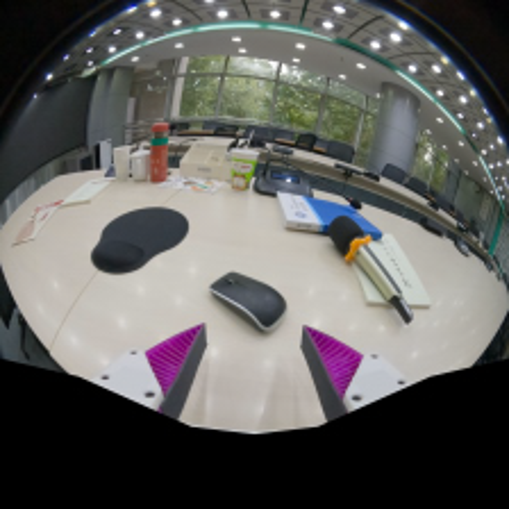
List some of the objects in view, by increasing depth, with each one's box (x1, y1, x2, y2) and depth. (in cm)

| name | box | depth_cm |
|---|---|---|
| black computer mouse | [209, 273, 286, 332] | 24.5 |
| black mouse pad | [91, 207, 189, 275] | 34.1 |
| black microphone | [329, 216, 414, 323] | 37.8 |
| blue and white box | [277, 191, 382, 241] | 50.0 |
| red bottle | [150, 123, 170, 182] | 52.9 |
| white paper cup | [114, 145, 130, 182] | 55.6 |
| white paper cup | [132, 150, 150, 182] | 56.6 |
| black office chair | [214, 125, 239, 136] | 243.7 |
| black office chair | [295, 134, 316, 150] | 255.4 |
| black office chair | [325, 141, 354, 164] | 265.7 |
| black office chair | [382, 164, 407, 184] | 270.2 |
| black office chair | [202, 120, 220, 132] | 367.7 |

